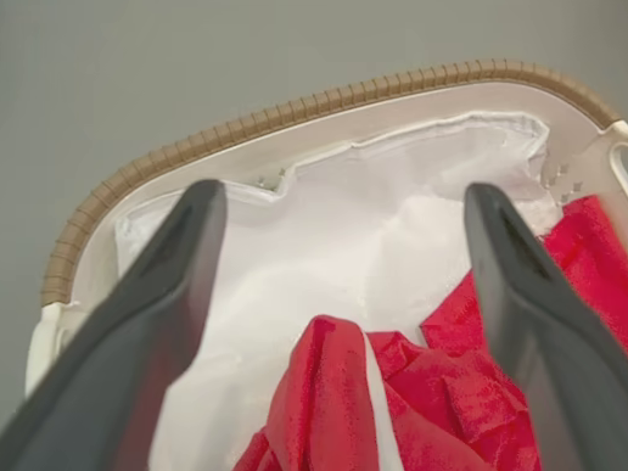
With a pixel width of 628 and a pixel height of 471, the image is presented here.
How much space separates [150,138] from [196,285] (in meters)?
0.382

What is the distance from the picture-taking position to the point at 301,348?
0.246m

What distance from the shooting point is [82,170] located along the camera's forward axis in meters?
0.436

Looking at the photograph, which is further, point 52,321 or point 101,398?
point 52,321

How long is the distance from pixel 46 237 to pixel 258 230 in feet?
0.576

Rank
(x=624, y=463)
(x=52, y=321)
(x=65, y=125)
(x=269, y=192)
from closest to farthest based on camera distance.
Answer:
(x=624, y=463) → (x=52, y=321) → (x=269, y=192) → (x=65, y=125)

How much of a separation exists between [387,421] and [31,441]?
166mm

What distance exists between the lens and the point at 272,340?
35.0cm

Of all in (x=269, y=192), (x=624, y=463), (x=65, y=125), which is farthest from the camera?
(x=65, y=125)

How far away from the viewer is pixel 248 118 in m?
0.290

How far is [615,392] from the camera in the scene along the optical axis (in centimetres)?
6.9

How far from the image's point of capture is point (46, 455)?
0.064 metres

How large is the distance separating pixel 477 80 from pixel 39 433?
0.956ft

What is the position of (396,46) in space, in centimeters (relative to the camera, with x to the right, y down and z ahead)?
(7.0, -15.9, 48.3)

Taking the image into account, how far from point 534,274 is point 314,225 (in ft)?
0.891

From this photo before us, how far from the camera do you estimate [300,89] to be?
0.465 metres

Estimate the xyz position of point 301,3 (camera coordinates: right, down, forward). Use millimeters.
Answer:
(-10, -200, 493)

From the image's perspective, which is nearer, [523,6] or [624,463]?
[624,463]

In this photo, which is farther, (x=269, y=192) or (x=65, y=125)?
(x=65, y=125)

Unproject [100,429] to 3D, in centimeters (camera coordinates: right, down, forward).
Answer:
(-2.3, 2.1, 6.8)

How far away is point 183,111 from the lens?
0.454m

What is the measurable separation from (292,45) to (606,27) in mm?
279

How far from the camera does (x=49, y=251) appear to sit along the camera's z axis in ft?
1.368
